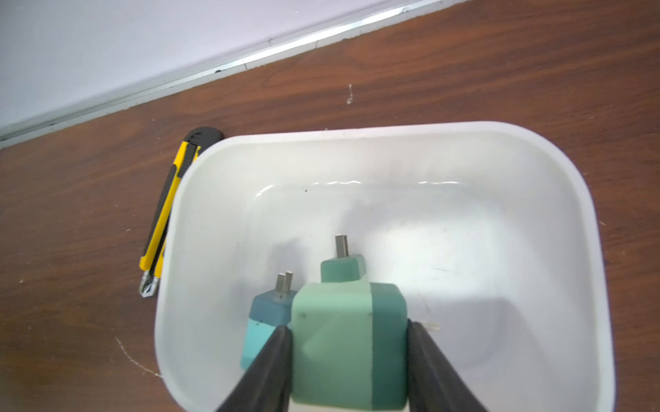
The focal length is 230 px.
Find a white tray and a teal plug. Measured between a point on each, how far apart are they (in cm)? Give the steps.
White tray: at (461, 205), depth ≈ 18.1 cm
Teal plug: at (271, 304), depth ≈ 15.8 cm
Offset in the image plane ≈ 15.5 cm
Depth offset = 18.1 - 15.8 = 2.3 cm
Distance = √(offset in the image plane² + depth offset²) = √(15.5² + 2.3²) = 15.7 cm
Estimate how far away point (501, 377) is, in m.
0.147
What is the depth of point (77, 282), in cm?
25.3
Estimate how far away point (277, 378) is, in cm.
7.3
